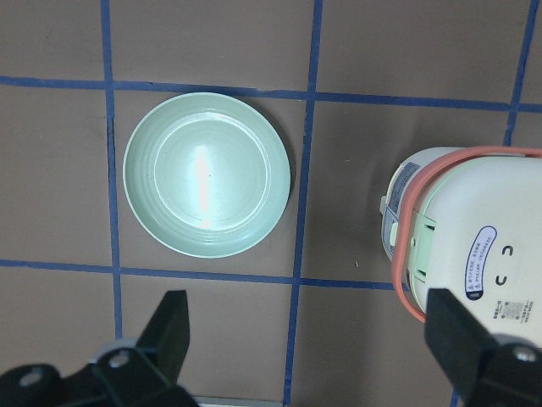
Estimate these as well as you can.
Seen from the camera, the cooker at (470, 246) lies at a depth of 314 millimetres.
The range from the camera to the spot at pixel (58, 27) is 465 millimetres.
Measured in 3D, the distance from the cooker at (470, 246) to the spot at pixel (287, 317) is 278 millimetres.
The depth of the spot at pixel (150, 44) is 466 millimetres.
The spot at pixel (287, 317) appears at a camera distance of 523 millimetres.
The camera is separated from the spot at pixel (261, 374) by 537 millimetres.
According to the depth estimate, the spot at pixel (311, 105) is 475 millimetres from the camera.
